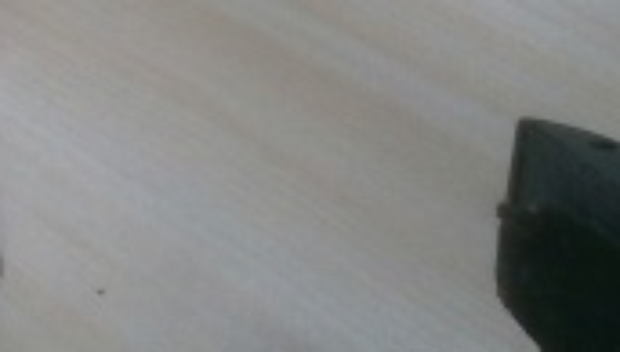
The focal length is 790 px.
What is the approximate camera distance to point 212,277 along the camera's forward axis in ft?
0.500

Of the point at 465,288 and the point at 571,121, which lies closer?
the point at 465,288

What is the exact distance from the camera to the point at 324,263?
0.512 ft

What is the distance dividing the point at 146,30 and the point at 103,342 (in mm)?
74

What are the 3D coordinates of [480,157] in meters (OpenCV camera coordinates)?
(0.034, -0.004, 0.171)

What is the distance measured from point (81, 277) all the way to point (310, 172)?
0.051 meters

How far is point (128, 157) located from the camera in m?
0.163

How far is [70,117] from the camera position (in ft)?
0.546

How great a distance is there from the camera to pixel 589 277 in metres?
0.088

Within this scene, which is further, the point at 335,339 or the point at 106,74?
the point at 106,74

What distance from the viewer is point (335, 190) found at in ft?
0.538

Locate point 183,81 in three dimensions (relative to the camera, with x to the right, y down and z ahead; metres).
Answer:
(-0.028, -0.021, 0.174)

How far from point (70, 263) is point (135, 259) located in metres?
0.013

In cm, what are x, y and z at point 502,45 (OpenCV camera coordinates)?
(4.3, -3.0, 18.6)

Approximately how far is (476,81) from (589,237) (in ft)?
0.319

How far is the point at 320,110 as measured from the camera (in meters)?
0.173

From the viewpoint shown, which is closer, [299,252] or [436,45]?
[299,252]

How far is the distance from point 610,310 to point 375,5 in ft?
0.388

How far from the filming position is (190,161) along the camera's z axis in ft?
0.539

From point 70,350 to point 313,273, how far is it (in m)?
0.048

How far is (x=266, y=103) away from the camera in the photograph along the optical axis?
0.173 meters
